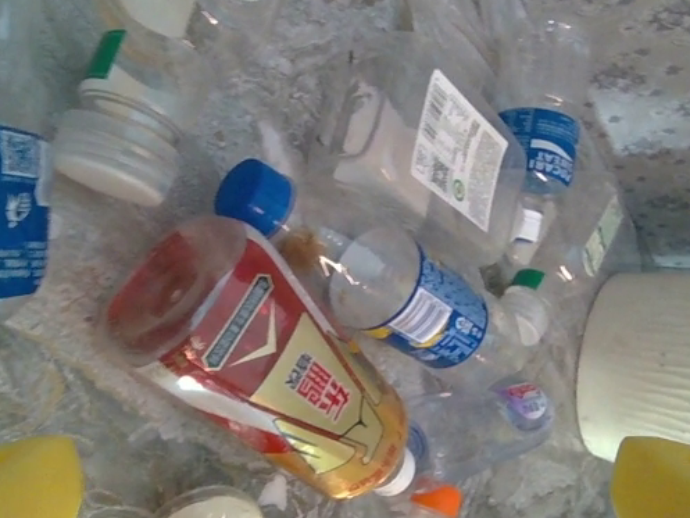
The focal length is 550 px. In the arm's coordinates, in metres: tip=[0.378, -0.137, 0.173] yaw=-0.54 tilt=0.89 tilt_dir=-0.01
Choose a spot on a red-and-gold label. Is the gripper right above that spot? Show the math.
Red-and-gold label: pixel (261, 360)
Where the gripper would land: (36, 346)
Error right in the picture ≈ 0.054 m
Error up in the picture ≈ -0.004 m
Picture right, in the arm's axes = (cos(yaw), sin(yaw)) = (cos(-0.54), sin(-0.54)) = (0.858, -0.514)
Picture up, in the arm's axes = (-sin(yaw), cos(yaw)) = (0.514, 0.858)
Move = error right × picture right + error up × picture up = 0.054 × (0.858, -0.514) + (-0.004) × (0.514, 0.858) = (0.044, -0.031) m
Goal = tip + move = (0.378, -0.137) + (0.044, -0.031) = (0.422, -0.168) m
Length of the move = √(0.044² + (-0.031)²) = 0.054 m
Lined up (within 0.02 m)? 0.054 ≥ 0.02, so no
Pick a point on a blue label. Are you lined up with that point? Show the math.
Blue label: pixel (444, 325)
Where the gripper would land: (36, 346)
Error right in the picture ≈ 0.181 m
Error up in the picture ≈ -0.006 m (measured parallel to the ground, though from here the point appears above the landing spot)
Picture right, in the arm's axes = (cos(yaw), sin(yaw)) = (cos(-0.54), sin(-0.54)) = (0.858, -0.514)
Picture up, in the arm's axes = (-sin(yaw), cos(yaw)) = (0.514, 0.858)
Move = error right × picture right + error up × picture up = 0.181 × (0.858, -0.514) + (-0.006) × (0.514, 0.858) = (0.152, -0.098) m
Goal = tip + move = (0.378, -0.137) + (0.152, -0.098) = (0.530, -0.235) m
Length of the move = √(0.152² + (-0.098)²) = 0.181 m
Lined up (within 0.02 m)? 0.181 ≥ 0.02, so no
